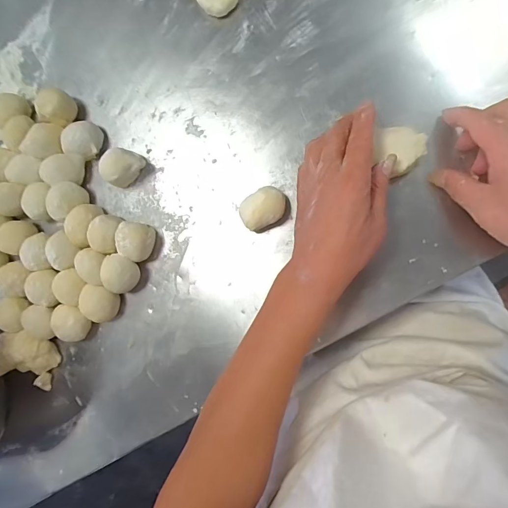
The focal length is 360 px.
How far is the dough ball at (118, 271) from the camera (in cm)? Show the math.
Endpoints: (100, 273), (140, 273)
Real size: about 4.5 cm
Apparent size = 140 - 100 = 40 px
Distance from the camera = focal length * real size / apparent size = 360 * 4.5 / 40 = 40.5 cm
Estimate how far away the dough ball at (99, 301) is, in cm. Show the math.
Endpoints: (78, 303), (121, 303)
Real size: about 4.9 cm
Apparent size = 121 - 78 = 43 px
Distance from the camera = focal length * real size / apparent size = 360 * 4.9 / 43 = 41.0 cm
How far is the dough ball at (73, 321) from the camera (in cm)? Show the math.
Endpoints: (50, 323), (91, 323)
Real size: about 4.8 cm
Apparent size = 91 - 50 = 41 px
Distance from the camera = focal length * real size / apparent size = 360 * 4.8 / 41 = 42.1 cm
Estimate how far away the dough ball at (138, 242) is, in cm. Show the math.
Endpoints: (114, 240), (156, 240)
Real size: about 4.6 cm
Apparent size = 156 - 114 = 42 px
Distance from the camera = focal length * real size / apparent size = 360 * 4.6 / 42 = 39.4 cm
